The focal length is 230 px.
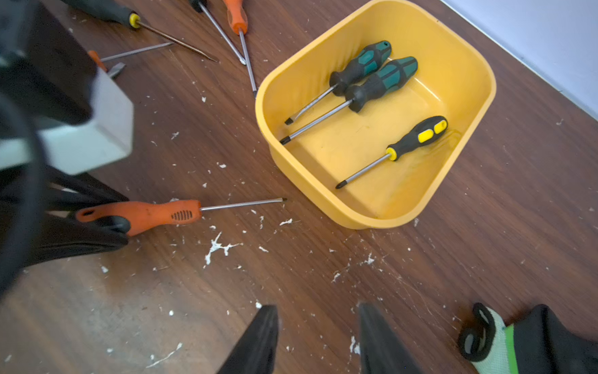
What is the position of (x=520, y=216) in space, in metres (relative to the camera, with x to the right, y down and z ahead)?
(0.269, 0.033, 0.261)

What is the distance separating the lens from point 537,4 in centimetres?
32.8

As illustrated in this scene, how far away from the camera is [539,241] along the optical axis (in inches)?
9.91

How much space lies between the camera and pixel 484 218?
10.02 inches

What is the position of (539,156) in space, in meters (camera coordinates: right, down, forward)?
(0.336, -0.040, 0.300)

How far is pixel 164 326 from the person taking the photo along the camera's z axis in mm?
188

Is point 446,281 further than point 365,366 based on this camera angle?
Yes

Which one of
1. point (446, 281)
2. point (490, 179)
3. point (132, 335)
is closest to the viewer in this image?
point (132, 335)

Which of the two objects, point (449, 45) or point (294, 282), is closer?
point (294, 282)

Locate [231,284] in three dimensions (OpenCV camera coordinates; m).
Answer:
(-0.059, 0.081, 0.204)

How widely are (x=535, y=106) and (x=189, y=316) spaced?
20.86 inches

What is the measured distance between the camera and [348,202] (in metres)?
0.24

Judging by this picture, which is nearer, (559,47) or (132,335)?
(132,335)

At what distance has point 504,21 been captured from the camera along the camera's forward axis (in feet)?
1.19

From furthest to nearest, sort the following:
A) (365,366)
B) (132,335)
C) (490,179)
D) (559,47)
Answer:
(559,47) → (490,179) → (132,335) → (365,366)

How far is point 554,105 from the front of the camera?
1.124 ft

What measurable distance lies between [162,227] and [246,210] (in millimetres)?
77

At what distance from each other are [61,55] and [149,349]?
0.19m

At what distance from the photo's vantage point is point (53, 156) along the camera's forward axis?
0.304 ft

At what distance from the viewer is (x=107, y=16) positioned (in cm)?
28.1

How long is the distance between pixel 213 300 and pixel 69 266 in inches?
4.76

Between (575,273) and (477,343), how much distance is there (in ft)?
0.55

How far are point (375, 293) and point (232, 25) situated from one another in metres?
0.34
